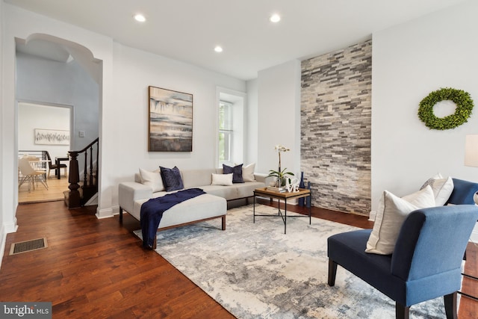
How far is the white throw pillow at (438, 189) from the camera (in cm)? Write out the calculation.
Edge pixels: (420, 189), (452, 180)
True span: about 29.8 cm
Span in the image = sqrt((452 - 420)^2 + (189 - 180)^2) = 33 px
Focal length: about 240 px
Distance = focal length * true span / span in the image = 240 * 29.8 / 33 = 216.7 cm
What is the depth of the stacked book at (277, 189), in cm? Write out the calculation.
Edge pixels: (266, 189), (286, 190)
True span: about 29.3 cm
Span in the image = sqrt((286 - 266)^2 + (190 - 189)^2) = 20 px
Distance = focal length * true span / span in the image = 240 * 29.3 / 20 = 351.6 cm
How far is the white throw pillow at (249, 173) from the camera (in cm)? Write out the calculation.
Edge pixels: (250, 163), (250, 181)
True span: about 39.2 cm
Span in the image = 181 - 163 = 18 px
Distance = focal length * true span / span in the image = 240 * 39.2 / 18 = 522.7 cm
